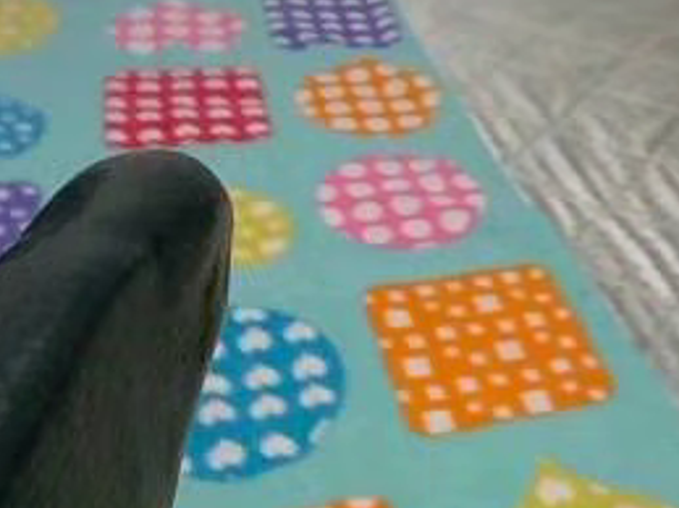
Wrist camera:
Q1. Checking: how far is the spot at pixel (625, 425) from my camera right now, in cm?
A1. 58.8 centimetres

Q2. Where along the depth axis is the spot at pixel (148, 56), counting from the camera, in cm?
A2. 92.1 centimetres

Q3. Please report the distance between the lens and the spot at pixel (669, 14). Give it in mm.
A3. 1070 millimetres

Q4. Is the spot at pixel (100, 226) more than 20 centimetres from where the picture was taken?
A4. no

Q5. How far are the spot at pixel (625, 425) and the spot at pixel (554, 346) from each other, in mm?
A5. 71 millimetres

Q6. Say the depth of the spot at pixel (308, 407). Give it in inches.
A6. 23.6 inches

